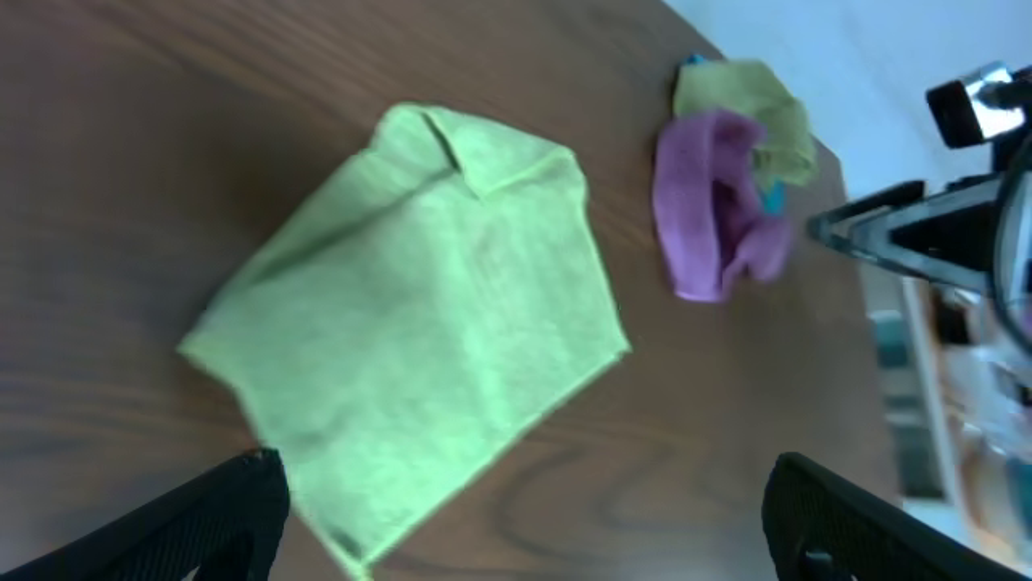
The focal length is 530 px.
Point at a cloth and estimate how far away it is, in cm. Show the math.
Pixel: (413, 323)
Endpoints: (313, 195), (521, 433)
Span in the image = sqrt((521 - 313)**2 + (433 - 195)**2) = 316 px
True span ~ 20.1 cm
Distance = focal length * true span / span in the image = 530 * 20.1 / 316 = 33.7 cm
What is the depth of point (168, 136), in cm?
25.6
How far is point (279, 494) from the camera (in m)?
0.098
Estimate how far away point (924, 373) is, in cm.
98.6
